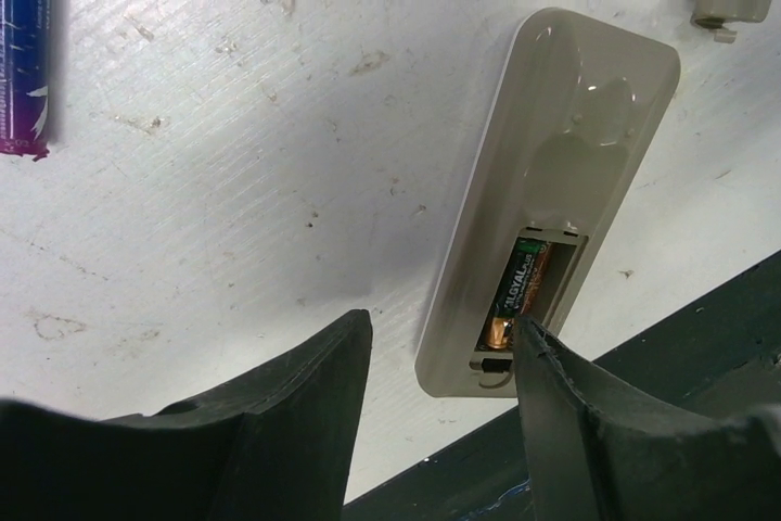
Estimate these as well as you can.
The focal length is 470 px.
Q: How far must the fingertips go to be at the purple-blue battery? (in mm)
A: ~113 mm
